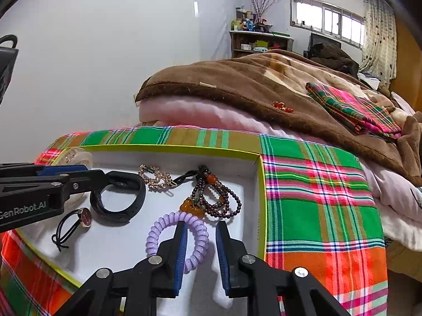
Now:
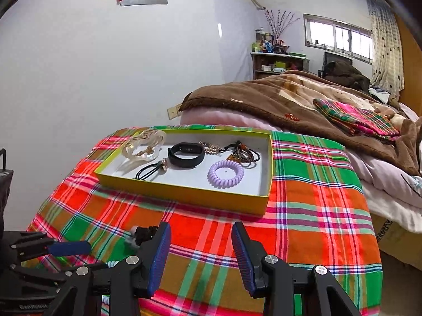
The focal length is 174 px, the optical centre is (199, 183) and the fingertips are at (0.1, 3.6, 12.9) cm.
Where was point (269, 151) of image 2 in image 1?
[259, 180]
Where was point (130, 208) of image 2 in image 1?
[54, 286]
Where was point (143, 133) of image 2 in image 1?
[65, 155]
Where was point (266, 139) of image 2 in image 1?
[252, 162]
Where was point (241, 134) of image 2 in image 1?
[209, 153]
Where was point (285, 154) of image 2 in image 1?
[284, 187]
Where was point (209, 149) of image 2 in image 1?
[155, 181]
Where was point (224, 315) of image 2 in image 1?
out of view
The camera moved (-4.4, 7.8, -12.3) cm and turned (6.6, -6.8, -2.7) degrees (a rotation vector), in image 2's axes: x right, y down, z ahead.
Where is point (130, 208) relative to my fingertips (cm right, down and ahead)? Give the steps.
In image 1: (54, 286)
Lens distortion: too large to triangulate
Depth by eye ≈ 23.3 cm
Right of the camera ≈ -9.9 cm
Down from the camera ≈ 3.6 cm
From the fingertips = (right, down, depth) − fingertips = (-9.9, 3.6, 23.3) − (0.1, 3.6, 12.9) = (-10.0, 0.0, 10.4) cm
If I closed now, would that point be between the fingertips? no
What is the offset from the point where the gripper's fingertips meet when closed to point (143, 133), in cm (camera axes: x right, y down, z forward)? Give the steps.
In image 1: (65, 155)
Lens distortion: too large to triangulate
Depth by eye ≈ 30.9 cm
Right of the camera ≈ -10.7 cm
Down from the camera ≈ -9.5 cm
From the fingertips = (right, down, depth) − fingertips = (-10.7, -9.5, 30.9) − (0.1, 3.6, 12.9) = (-10.8, -13.1, 18.0) cm
If I closed now, would that point be between the fingertips? no
